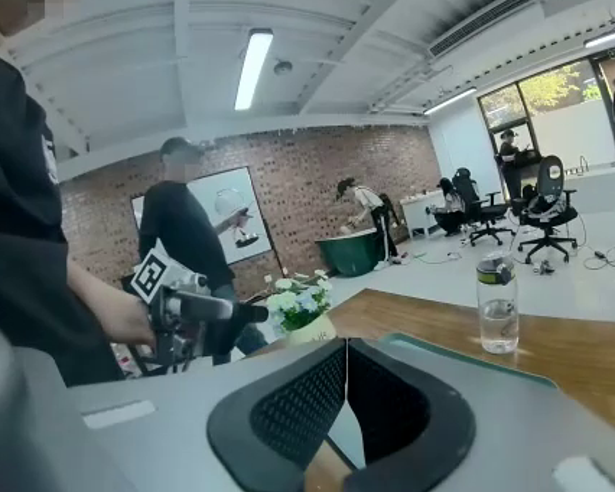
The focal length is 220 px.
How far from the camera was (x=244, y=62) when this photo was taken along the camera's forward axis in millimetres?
1550

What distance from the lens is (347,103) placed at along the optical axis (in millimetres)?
3603

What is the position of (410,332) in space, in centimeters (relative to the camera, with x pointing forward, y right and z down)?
(44.2, 22.8, 20.1)

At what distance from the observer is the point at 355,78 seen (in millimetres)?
2805

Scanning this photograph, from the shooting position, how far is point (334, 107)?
3553 millimetres

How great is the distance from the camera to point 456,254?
2.463m

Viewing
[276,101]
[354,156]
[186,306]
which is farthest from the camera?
[354,156]

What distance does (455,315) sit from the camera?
42.5 cm

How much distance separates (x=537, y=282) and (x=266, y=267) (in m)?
3.165

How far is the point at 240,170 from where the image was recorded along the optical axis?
85.94 inches

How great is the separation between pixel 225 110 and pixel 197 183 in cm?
155.0

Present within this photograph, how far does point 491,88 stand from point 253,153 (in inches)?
203.25

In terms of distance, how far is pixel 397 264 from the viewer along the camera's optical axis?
3000 mm

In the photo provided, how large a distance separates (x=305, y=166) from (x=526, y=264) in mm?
3248

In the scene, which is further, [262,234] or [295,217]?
[295,217]

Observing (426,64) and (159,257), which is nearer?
(159,257)

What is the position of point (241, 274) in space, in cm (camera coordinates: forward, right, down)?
(303.0, -91.4, 40.1)

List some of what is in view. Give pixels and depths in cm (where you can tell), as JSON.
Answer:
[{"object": "grey-green tray", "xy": [487, 361], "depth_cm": 25.7}, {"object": "clear water bottle", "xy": [500, 302]}, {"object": "potted flower", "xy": [298, 299], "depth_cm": 46.0}]
